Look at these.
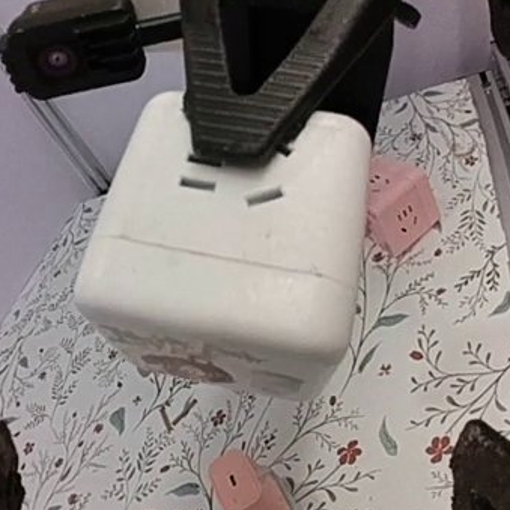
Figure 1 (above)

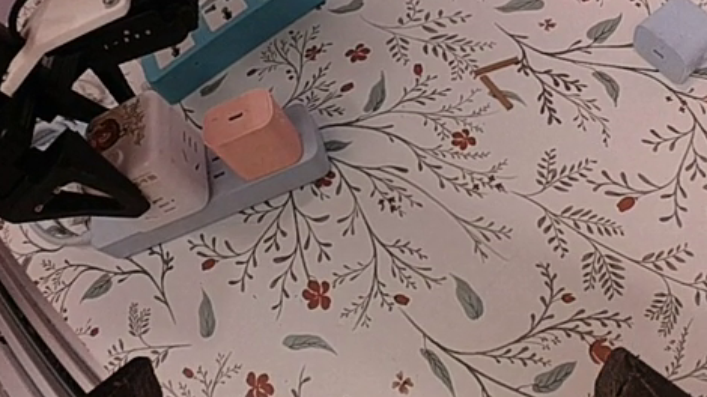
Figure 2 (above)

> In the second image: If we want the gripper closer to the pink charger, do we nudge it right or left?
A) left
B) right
A
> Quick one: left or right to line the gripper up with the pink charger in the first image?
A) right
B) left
A
